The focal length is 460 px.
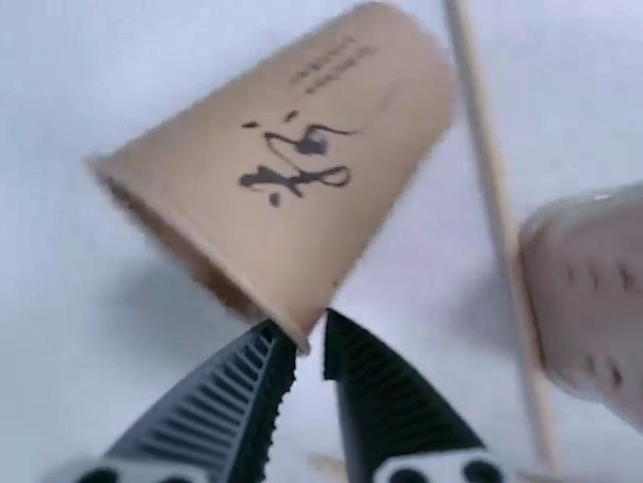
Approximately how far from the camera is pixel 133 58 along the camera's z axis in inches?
6.17

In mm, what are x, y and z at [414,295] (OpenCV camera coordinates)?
(37, 21, 165)

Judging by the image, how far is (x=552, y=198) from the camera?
0.162 meters

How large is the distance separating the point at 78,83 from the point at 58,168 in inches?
1.20

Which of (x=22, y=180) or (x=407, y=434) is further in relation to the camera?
(x=22, y=180)

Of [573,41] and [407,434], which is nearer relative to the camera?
[407,434]

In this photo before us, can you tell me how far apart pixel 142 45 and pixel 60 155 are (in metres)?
0.047

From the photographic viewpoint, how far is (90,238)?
161 mm

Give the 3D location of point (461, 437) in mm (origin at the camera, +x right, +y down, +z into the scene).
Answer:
(34, 45, 104)

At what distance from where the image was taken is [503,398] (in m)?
0.164

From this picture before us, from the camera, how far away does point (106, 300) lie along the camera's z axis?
16.2cm

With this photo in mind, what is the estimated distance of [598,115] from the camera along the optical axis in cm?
15.8

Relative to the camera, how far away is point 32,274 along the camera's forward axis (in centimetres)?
16.4

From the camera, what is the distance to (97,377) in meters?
0.164

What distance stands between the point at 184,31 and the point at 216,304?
9.4 cm

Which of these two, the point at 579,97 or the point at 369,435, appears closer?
the point at 369,435

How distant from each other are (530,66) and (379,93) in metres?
0.054

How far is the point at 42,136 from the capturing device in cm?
16.1

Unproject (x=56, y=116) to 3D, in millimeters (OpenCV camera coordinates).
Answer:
(-89, -42, 160)

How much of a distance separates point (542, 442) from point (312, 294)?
0.102 metres

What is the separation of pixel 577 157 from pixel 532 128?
0.061ft
